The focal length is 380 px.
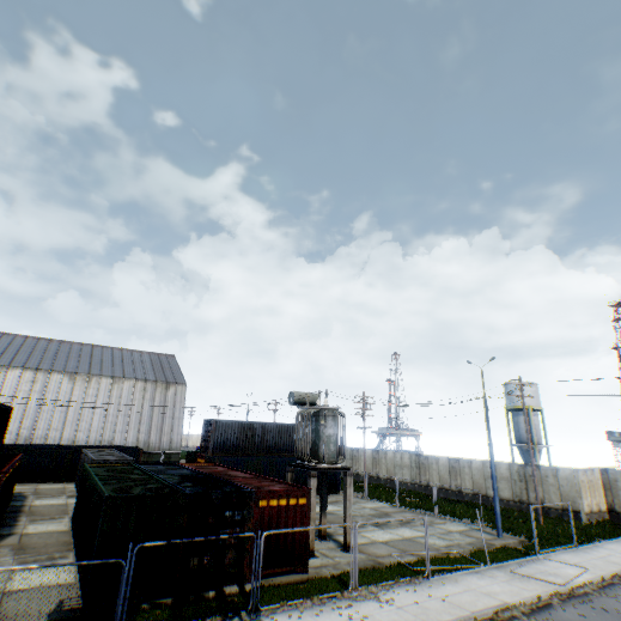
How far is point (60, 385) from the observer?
49.0 metres

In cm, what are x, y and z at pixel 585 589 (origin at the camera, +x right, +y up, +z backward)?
(1091, -1109, -1568)

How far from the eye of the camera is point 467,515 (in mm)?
28317

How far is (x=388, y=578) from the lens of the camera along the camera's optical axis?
49.7 feet

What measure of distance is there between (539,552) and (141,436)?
4669cm

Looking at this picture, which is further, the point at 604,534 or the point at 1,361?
the point at 1,361

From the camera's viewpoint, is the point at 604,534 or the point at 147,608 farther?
the point at 604,534

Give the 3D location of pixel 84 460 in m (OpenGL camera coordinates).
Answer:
(-18.72, -12.42, -32.02)

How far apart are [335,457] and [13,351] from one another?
5218cm

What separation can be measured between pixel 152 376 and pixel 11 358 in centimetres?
1727

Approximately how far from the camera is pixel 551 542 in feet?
71.9

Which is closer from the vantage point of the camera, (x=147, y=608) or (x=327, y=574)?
(x=147, y=608)

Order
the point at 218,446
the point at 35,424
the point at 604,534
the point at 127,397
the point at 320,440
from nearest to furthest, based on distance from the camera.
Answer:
the point at 320,440, the point at 604,534, the point at 218,446, the point at 35,424, the point at 127,397

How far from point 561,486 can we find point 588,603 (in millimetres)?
16821

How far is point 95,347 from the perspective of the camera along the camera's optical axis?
6136 centimetres

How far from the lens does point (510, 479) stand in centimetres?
3190

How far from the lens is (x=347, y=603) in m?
12.9

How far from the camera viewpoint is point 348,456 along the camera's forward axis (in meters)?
49.4

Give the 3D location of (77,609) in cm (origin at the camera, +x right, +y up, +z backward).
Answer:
(-690, -885, -1160)

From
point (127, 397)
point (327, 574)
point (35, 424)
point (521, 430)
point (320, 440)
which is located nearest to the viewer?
point (327, 574)

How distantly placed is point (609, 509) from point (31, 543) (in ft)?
120

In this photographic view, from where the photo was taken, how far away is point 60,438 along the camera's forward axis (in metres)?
46.7

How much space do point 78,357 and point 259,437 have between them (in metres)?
35.6
